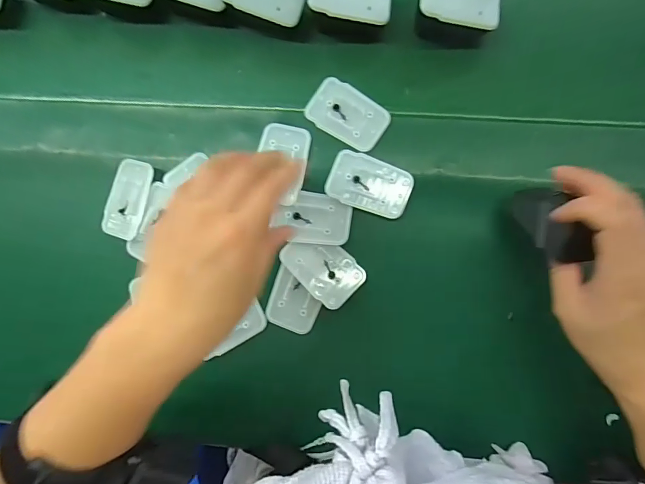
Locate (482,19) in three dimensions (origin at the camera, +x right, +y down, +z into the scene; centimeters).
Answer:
(13.0, -18.0, 30.3)

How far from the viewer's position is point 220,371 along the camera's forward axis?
0.407 meters

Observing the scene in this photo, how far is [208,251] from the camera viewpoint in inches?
8.63

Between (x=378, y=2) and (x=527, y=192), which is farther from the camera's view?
(x=378, y=2)

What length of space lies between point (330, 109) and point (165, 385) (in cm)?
24.5

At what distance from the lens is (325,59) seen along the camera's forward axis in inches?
14.52

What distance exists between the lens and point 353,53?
0.362m

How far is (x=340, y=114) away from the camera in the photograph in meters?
0.336

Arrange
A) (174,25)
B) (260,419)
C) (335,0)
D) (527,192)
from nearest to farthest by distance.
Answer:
(527,192), (335,0), (174,25), (260,419)

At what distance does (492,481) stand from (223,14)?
0.409 m

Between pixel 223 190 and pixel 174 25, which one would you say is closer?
pixel 223 190

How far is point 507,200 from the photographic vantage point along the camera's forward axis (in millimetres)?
304

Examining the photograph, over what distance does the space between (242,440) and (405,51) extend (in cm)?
41.2

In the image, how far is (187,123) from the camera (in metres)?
0.361

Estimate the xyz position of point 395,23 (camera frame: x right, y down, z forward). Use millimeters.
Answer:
(66, -196, 342)

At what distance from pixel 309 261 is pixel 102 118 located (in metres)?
0.233

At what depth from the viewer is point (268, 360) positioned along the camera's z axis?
432 millimetres

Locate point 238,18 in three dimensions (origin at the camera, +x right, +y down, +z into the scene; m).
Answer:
(-0.076, -0.203, 0.359)

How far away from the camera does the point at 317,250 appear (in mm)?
332

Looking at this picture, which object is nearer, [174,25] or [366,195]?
[366,195]

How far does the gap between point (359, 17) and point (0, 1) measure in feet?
1.079

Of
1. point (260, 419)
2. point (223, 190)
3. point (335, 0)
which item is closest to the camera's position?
point (223, 190)

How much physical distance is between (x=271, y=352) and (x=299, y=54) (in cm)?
31.0
